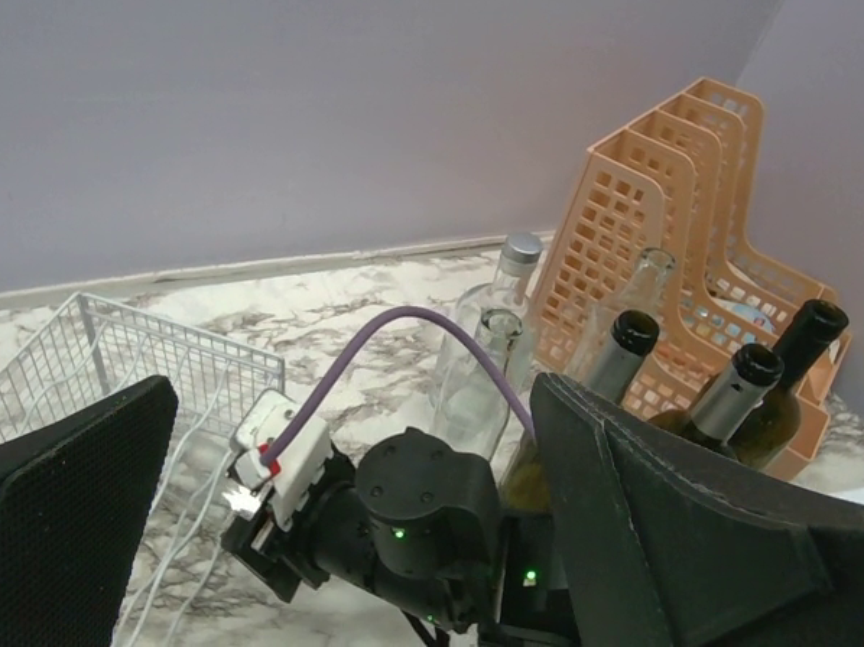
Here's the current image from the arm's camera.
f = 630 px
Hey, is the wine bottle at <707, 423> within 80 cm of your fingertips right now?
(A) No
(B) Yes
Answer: B
